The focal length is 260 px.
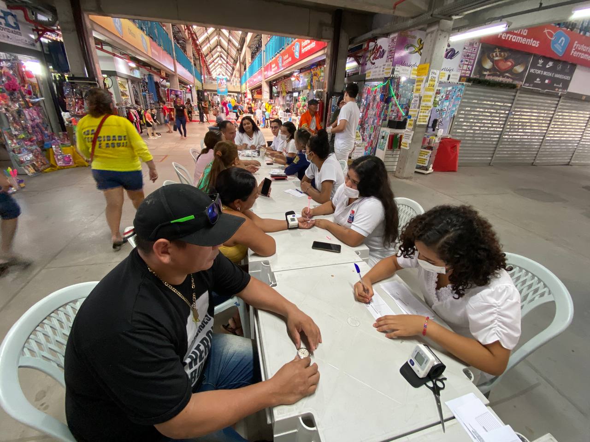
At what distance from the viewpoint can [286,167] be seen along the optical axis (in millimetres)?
3572

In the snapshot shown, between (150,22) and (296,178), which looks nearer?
(296,178)

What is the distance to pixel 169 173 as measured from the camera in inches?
226

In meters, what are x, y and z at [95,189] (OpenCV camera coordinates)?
(-3.60, -0.58, 4.62)

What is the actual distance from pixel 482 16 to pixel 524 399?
5.54 meters

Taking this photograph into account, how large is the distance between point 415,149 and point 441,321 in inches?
213

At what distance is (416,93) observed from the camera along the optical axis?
5215 mm

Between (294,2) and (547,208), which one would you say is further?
(294,2)

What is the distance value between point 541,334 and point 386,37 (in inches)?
257

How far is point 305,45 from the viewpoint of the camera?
8180mm

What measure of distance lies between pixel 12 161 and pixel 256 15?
5861 mm

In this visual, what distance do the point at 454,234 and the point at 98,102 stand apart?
319 centimetres

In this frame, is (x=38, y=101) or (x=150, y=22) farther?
(x=150, y=22)

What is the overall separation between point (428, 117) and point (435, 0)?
189cm

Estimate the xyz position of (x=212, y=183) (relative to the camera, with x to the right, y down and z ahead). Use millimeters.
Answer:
(-694, -311, 2150)

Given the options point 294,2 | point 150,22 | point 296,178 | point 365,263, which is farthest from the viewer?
point 150,22

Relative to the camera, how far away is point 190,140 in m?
10.3

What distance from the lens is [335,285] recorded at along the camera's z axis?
132 cm

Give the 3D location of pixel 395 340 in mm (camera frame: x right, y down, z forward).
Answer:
(408, 487, 1043)

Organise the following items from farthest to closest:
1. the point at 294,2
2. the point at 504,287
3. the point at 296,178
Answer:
the point at 294,2 > the point at 296,178 > the point at 504,287

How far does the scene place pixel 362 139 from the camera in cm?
676

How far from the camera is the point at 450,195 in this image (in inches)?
202

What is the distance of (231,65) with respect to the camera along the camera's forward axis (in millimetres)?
44875
